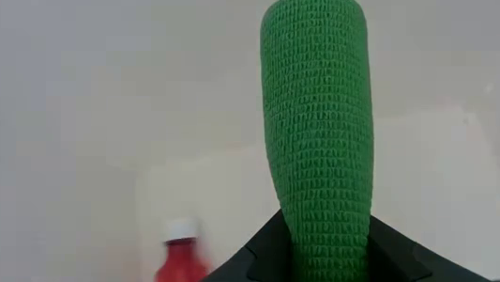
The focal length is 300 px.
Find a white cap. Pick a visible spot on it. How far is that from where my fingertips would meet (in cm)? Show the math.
Where the fingertips would meet: pixel (316, 216), depth ~ 11.0 cm
White cap: pixel (180, 228), depth ~ 24.9 cm
Ahead = object depth - fingertip depth = 24.9 - 11.0 = 13.9 cm
Right of the fingertips ~ -9.9 cm
Down from the fingertips ~ 3.5 cm
Total distance = sqrt(ahead**2 + right**2 + down**2) = sqrt(13.9**2 + (-9.9)**2 + 3.5**2) = 17.4 cm
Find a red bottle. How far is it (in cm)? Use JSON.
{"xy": [183, 271], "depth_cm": 22.8}
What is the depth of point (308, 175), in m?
0.081
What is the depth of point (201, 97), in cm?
28.8
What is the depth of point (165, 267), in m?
0.233
